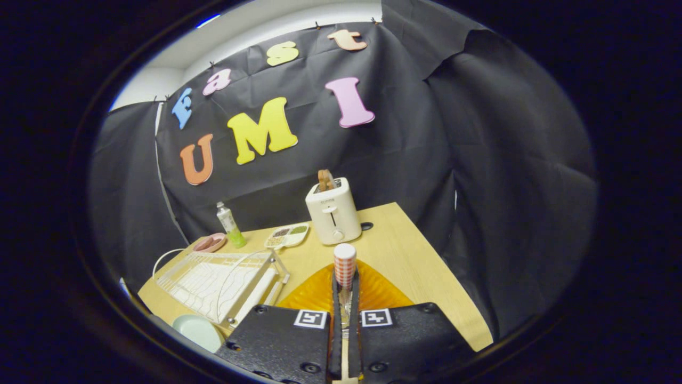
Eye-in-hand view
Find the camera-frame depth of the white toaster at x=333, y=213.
About 44.9 centimetres
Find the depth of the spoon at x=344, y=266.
About 10.0 centimetres
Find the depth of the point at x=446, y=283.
About 23.4 centimetres
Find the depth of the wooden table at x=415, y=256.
About 34.8 centimetres
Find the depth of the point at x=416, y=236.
About 43.1 centimetres
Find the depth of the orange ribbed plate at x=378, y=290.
About 9.1 centimetres
